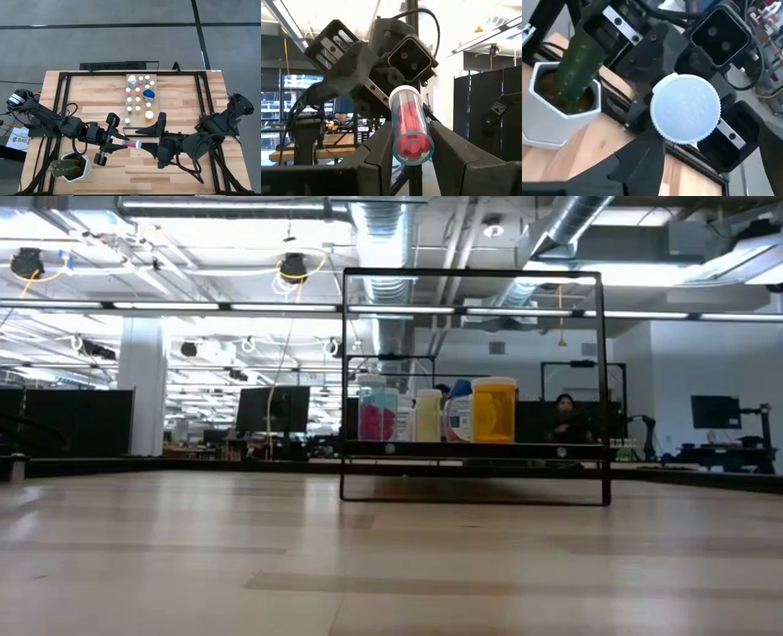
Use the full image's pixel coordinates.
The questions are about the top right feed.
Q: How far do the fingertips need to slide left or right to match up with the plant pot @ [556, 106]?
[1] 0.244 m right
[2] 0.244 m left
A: [2]
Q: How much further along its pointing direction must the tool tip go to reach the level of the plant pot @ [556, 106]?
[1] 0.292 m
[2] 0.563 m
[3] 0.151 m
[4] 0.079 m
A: [1]
